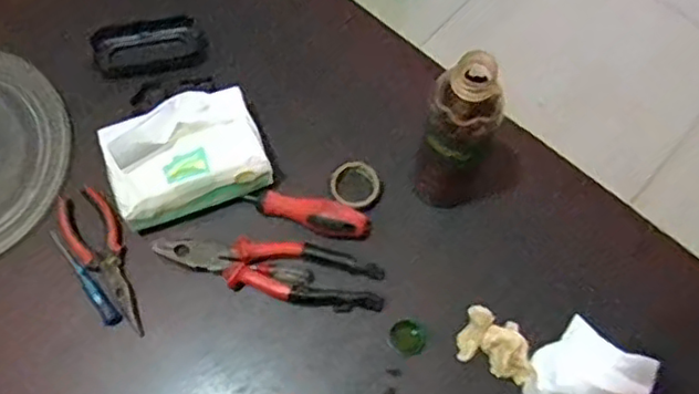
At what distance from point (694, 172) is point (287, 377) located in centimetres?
136.9

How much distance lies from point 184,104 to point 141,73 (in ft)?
0.440

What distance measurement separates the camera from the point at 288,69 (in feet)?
2.433

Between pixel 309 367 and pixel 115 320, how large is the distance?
0.598ft

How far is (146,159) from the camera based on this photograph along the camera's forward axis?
60.9 cm

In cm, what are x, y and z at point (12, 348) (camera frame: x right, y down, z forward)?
(-30.6, 13.7, 61.9)

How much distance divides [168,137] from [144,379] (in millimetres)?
218

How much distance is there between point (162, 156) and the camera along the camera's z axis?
61.7 centimetres

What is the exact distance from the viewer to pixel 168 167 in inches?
24.37

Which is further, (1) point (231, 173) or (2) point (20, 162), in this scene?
(2) point (20, 162)

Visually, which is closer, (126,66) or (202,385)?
(202,385)

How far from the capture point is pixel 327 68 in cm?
73.0

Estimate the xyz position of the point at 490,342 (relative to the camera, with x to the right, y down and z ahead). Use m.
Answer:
(0.126, 0.130, 0.609)

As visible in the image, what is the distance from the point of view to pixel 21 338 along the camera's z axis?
62.3 cm

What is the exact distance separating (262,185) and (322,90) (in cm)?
14.3

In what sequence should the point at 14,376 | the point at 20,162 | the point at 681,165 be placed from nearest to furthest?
the point at 14,376 < the point at 20,162 < the point at 681,165

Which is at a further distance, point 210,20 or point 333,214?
point 210,20

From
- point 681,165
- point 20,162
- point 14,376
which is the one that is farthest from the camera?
point 681,165

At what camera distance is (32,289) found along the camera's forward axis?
25.07 inches

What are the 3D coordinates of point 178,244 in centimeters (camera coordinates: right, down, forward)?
(-16.0, 4.4, 63.8)

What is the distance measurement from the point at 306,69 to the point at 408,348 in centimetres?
31.6

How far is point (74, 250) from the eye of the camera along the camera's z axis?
646 mm

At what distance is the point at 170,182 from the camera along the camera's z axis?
2.022 ft
